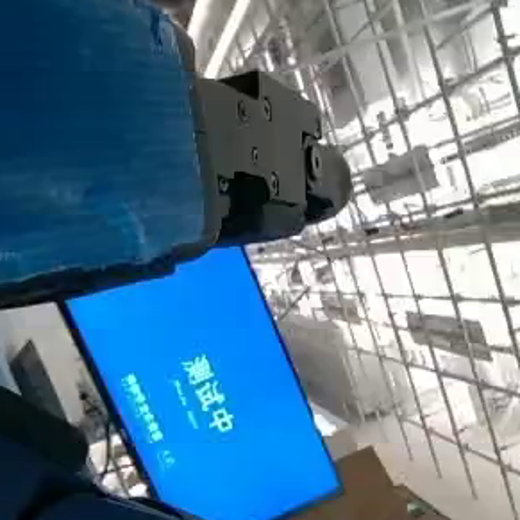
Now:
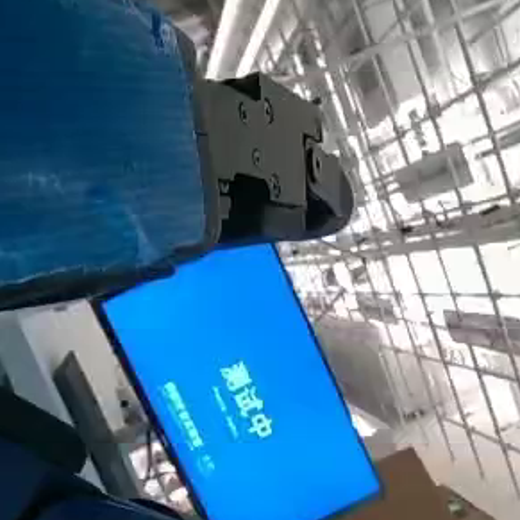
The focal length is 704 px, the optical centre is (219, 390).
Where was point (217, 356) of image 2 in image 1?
[179, 350]
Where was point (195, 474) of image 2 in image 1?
[155, 468]
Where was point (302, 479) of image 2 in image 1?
[262, 476]
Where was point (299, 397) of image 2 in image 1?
[261, 393]
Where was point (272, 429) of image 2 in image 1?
[233, 424]
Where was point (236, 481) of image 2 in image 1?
[196, 476]
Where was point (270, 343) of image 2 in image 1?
[233, 338]
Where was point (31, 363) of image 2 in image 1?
out of view
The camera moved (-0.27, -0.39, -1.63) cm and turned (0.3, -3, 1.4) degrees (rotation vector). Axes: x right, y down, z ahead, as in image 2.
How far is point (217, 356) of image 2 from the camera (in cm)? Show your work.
In image 1: (179, 350)
Lens distortion: small
Without the rotation = (179, 350) rotated by (-0.3, 3, -1.4) degrees = (215, 354)
Shift in x = 215 - 217 = -2 px, too small to triangulate
Depth: about 128.3 cm
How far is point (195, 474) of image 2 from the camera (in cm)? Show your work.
In image 1: (155, 468)
Lens distortion: small
Without the rotation = (155, 468) rotated by (-0.3, 3, -1.4) degrees = (194, 473)
Shift in x = 194 - 195 = -1 px, too small to triangulate
Depth: about 129.2 cm
